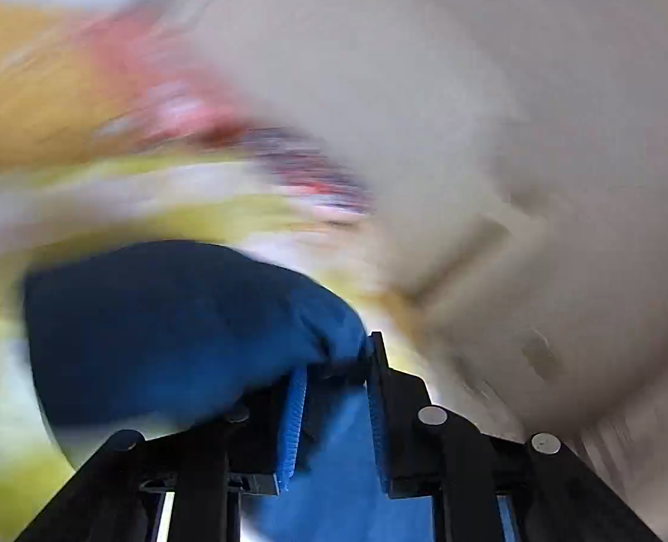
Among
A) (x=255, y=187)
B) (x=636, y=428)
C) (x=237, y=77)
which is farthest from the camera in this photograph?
(x=237, y=77)

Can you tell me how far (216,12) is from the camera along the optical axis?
1.164 m

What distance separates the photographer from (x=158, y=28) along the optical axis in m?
1.191

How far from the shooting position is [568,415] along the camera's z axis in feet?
3.584

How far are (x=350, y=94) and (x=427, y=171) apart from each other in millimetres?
350

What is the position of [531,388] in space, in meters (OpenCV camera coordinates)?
(0.693, 0.420, 1.121)

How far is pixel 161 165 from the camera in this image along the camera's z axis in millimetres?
347

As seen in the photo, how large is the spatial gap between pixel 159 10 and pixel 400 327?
1.689 m

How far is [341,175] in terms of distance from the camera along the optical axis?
1.001 meters

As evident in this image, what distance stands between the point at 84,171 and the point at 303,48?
1074 millimetres

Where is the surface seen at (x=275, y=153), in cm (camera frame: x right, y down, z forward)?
(-14.3, -28.7, 86.3)

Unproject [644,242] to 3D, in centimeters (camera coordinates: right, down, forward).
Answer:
(101.6, -8.0, 88.6)

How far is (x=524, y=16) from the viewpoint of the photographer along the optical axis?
85.9 cm

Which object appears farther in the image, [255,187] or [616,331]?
[616,331]

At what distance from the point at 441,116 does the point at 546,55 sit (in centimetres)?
42.5

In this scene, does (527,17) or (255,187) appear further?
(527,17)

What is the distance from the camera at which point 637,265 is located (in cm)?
91.0

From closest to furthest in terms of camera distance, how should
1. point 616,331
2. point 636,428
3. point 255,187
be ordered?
point 255,187 < point 636,428 < point 616,331

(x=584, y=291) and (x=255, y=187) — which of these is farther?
(x=584, y=291)

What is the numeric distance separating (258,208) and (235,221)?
0.055 meters

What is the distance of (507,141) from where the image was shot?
3.222 feet

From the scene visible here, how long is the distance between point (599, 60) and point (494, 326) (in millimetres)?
967

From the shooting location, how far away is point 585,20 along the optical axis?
0.784 m
